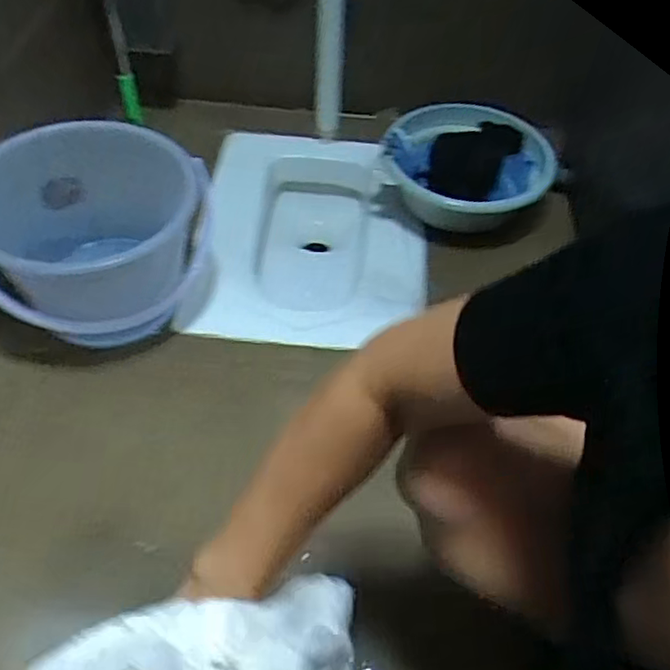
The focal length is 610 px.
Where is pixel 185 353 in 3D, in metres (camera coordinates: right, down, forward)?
(-0.231, 0.028, 0.946)

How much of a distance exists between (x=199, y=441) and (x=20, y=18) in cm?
86.3

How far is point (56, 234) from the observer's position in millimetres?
1036

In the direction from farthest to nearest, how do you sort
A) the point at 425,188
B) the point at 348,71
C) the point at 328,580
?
the point at 348,71 → the point at 425,188 → the point at 328,580

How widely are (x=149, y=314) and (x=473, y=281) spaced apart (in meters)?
0.56

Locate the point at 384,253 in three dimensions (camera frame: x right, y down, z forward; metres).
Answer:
(0.089, -0.147, 1.104)

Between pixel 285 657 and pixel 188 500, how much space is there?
1.540 feet

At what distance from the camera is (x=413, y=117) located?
111.4 centimetres

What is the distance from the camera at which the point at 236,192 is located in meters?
1.23

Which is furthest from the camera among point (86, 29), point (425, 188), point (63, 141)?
point (86, 29)

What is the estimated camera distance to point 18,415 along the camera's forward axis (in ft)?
2.65

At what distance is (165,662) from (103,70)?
124.8cm

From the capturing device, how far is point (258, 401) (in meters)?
0.90

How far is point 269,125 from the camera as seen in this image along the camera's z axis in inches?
54.73

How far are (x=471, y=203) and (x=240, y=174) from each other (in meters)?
0.49

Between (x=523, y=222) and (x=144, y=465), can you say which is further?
(x=523, y=222)

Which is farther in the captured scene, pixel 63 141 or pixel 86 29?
pixel 86 29

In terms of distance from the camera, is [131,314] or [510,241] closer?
[131,314]

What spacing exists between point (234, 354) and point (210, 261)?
21.8 cm

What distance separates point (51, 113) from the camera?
4.461 feet

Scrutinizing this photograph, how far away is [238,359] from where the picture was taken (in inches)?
37.44

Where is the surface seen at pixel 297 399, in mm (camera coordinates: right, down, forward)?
(-54, 95, 893)

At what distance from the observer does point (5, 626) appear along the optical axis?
742 mm
